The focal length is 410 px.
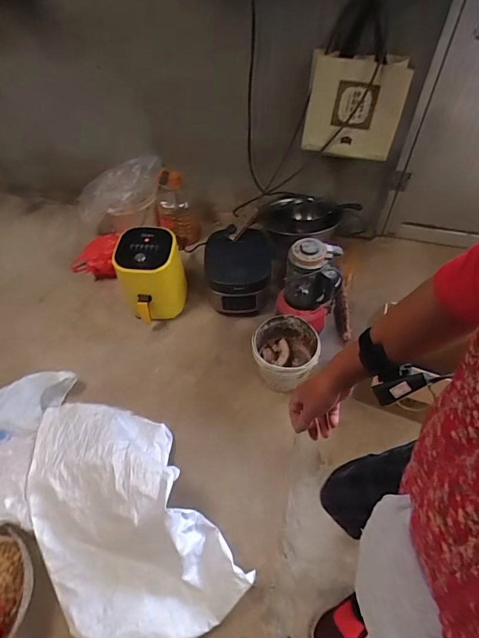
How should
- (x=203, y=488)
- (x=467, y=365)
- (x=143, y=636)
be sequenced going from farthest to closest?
(x=203, y=488) > (x=143, y=636) > (x=467, y=365)

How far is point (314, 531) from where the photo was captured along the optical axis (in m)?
1.170

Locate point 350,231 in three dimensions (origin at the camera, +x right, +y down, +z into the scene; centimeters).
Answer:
(46.2, -36.4, 170.3)

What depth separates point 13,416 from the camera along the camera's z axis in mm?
1332

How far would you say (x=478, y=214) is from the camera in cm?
167.7

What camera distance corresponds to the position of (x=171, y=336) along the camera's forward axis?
5.210 feet

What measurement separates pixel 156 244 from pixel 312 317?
61.2 cm

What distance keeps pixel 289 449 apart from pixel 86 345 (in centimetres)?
83.9

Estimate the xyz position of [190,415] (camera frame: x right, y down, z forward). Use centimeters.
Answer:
(-16.2, 31.9, 134.6)

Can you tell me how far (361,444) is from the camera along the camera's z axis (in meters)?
1.308

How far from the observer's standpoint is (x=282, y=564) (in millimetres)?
1124

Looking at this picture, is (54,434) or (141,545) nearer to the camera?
(141,545)

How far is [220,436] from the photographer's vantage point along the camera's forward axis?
1.318 meters

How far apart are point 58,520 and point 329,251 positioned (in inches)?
42.03

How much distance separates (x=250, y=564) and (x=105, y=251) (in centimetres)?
126.5

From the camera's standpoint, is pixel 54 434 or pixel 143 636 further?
pixel 54 434

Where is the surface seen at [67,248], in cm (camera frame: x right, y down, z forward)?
(-75.0, -30.6, 178.0)

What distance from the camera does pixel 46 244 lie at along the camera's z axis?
5.783 ft

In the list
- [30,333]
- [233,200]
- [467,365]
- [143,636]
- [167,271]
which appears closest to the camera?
[467,365]

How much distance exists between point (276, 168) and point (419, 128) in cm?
50.1

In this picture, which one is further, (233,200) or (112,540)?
(233,200)

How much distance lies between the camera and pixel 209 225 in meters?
1.842

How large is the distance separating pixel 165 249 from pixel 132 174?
43.6cm
